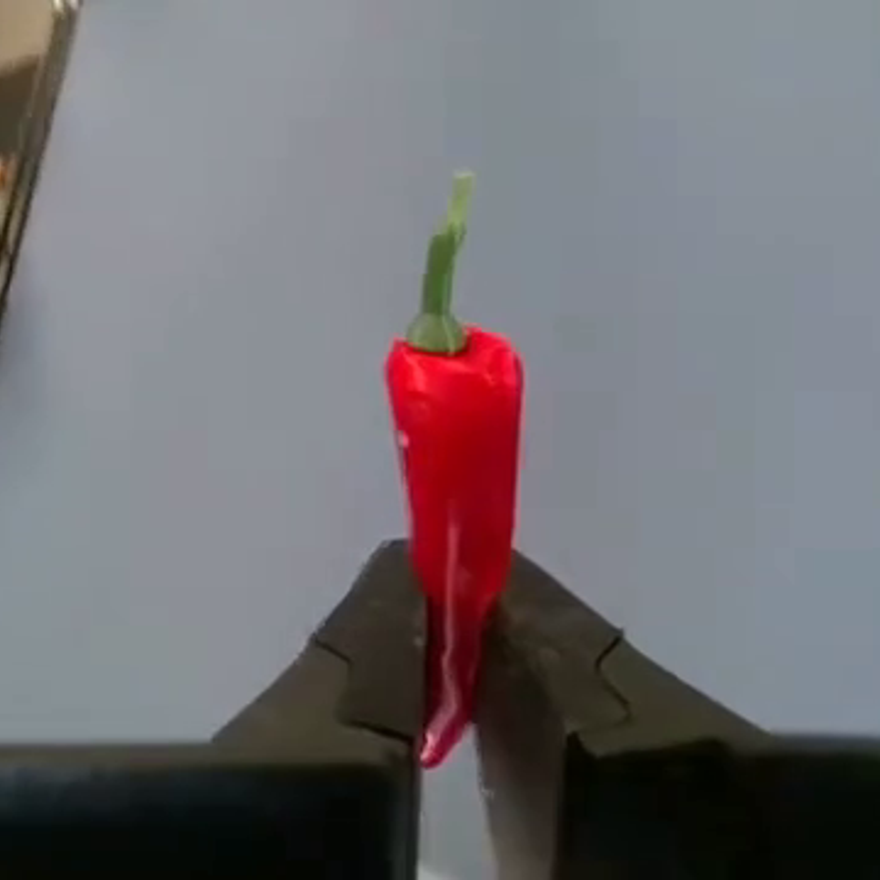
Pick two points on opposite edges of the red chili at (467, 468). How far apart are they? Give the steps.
Actual span ≈ 1.4 cm
Edge pixels: (401, 474), (520, 464)
Apparent span = √((520 − 401)² + (474 − 464)²) = 119 px
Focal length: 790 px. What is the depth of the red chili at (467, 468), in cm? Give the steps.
Depth = focal length × actual span ÷ apparent span = 790 × 1.4 ÷ 119 = 9.3 cm
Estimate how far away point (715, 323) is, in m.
0.290
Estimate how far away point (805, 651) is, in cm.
23.4
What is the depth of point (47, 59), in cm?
56.6
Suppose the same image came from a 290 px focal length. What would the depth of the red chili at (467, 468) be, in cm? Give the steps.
Depth = focal length × actual span ÷ apparent span = 290 × 1.4 ÷ 119 = 3.4 cm
